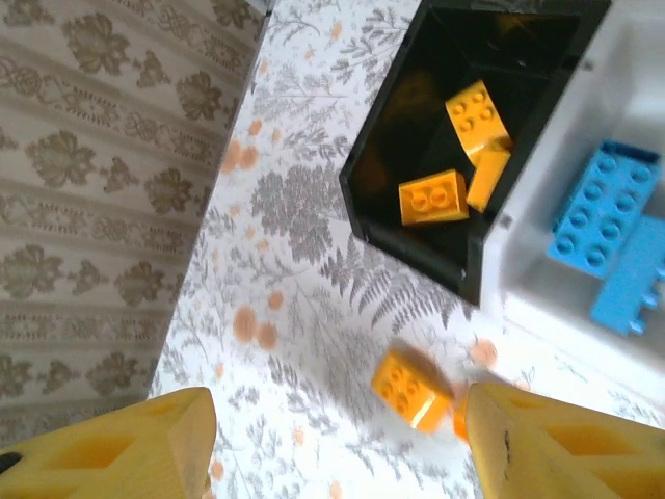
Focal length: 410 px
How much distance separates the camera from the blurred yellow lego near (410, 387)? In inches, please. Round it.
12 in
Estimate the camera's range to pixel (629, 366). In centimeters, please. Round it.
20 cm
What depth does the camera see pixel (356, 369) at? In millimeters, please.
356 mm
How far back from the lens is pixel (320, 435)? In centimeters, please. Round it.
37 cm
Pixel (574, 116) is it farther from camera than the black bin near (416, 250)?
No
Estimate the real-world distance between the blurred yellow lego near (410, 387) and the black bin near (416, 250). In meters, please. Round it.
0.10 m
